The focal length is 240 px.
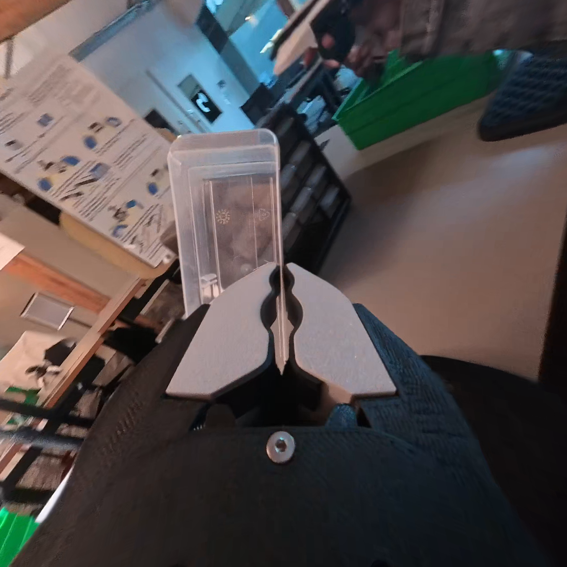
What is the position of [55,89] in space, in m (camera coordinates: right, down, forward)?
(-0.490, -0.418, 0.511)

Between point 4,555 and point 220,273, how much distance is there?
0.632 meters

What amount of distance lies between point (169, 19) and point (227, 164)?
21.361ft

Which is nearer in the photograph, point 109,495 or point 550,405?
point 109,495

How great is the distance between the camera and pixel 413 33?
0.947 feet

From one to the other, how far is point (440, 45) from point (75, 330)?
3624 millimetres

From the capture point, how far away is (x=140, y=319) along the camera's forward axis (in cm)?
240.2

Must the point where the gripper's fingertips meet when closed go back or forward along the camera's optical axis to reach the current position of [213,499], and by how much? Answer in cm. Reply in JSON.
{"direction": "back", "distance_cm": 10.1}

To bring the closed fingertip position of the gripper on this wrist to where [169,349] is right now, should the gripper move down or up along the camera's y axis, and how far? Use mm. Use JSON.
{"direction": "down", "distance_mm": 31}

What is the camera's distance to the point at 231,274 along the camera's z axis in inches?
6.07

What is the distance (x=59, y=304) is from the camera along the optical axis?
223.6 cm

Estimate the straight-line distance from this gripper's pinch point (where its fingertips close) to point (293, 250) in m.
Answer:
0.256

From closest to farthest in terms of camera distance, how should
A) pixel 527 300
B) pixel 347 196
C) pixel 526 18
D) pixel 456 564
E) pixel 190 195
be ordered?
pixel 456 564
pixel 190 195
pixel 527 300
pixel 526 18
pixel 347 196

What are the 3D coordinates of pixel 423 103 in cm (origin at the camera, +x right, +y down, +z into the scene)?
(26.3, -33.8, 44.6)

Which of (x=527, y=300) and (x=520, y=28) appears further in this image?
(x=520, y=28)

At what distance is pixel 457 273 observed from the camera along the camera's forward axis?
25.4 cm

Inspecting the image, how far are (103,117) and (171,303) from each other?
10.646ft

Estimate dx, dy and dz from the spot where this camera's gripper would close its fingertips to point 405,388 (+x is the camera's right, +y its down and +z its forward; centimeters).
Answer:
(3.4, 3.8, -7.9)

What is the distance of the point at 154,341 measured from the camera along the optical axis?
82.11 inches

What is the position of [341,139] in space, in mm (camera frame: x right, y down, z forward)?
(180, -446, 738)

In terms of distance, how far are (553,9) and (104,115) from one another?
75.2 centimetres

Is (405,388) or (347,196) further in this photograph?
(347,196)

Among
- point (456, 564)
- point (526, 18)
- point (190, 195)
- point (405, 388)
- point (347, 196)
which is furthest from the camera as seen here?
point (347, 196)

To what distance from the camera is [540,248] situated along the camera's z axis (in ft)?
0.711

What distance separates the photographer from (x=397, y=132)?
0.519 metres

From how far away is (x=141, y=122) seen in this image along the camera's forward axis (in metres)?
0.577

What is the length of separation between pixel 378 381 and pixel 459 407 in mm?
163
